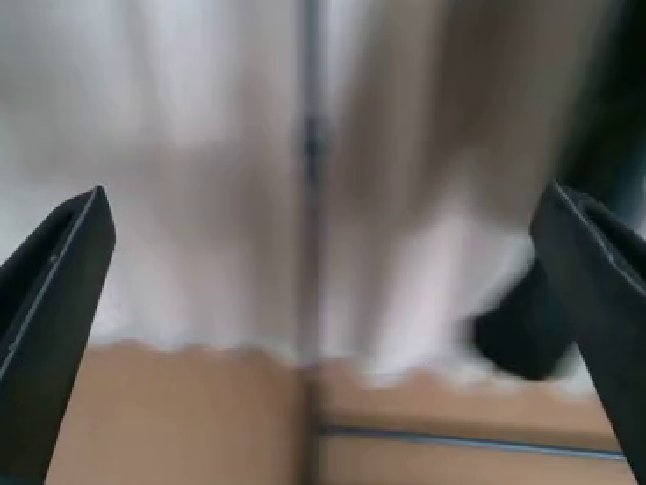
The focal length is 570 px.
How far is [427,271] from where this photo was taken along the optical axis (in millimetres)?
1252

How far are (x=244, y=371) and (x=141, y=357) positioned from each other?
0.28m

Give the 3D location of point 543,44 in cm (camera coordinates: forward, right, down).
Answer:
(88.8, 33.5, -30.3)

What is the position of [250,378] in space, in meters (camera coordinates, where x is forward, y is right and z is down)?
(1.430, -0.183, 0.339)

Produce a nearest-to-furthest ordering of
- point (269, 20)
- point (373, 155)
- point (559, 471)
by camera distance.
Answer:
point (269, 20) < point (373, 155) < point (559, 471)

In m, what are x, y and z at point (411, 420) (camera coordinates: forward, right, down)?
(1.348, 0.203, 0.411)

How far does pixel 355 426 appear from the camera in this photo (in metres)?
1.33

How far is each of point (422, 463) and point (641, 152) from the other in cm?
92.8

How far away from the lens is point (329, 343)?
146.2cm

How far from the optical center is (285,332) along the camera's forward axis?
1.42m

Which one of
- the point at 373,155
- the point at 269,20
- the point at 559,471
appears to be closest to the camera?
the point at 269,20

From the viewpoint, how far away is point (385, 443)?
4.269 ft

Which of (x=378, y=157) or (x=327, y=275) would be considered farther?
(x=327, y=275)

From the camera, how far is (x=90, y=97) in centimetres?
97.9

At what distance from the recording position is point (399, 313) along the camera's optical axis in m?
1.30

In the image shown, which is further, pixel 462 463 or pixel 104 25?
pixel 462 463

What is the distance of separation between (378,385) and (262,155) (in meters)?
0.68

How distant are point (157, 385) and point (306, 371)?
373mm

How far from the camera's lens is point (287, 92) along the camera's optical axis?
958 millimetres

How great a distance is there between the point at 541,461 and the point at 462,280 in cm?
43.4

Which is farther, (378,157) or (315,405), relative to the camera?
(315,405)

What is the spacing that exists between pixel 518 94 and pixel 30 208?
0.98 metres

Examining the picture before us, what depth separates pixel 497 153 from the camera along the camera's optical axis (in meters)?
1.03
